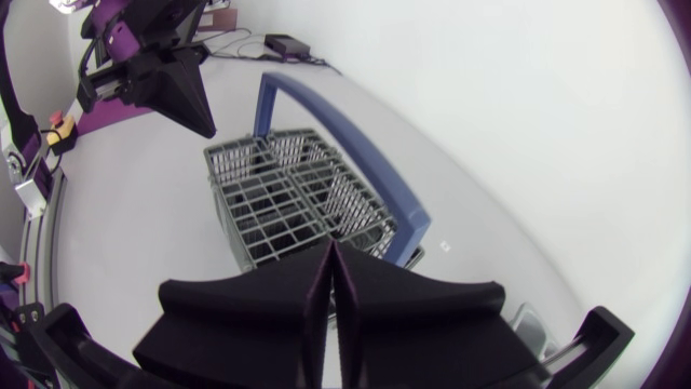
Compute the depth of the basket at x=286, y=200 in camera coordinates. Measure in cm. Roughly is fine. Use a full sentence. The distance between the lens and the basket at x=286, y=200 is 23 centimeters.
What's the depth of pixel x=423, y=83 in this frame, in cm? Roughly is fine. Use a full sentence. The distance from the camera to pixel x=423, y=83 is 63 centimeters.
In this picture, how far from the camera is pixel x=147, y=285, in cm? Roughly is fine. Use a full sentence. Relative to the camera, pixel x=147, y=285 sits at a depth of 22 centimeters.
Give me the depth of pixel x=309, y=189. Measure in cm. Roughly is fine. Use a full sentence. The distance from the camera to pixel x=309, y=189 is 24 centimeters.
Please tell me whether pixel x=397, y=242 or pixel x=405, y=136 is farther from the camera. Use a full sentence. Between pixel x=397, y=242 and pixel x=405, y=136, the one lying at greater depth is pixel x=405, y=136.
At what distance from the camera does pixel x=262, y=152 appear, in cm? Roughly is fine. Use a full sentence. The photo places pixel x=262, y=152 at a depth of 26 centimeters.
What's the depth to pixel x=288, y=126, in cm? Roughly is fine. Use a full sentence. The depth of pixel x=288, y=126 is 53 centimeters.
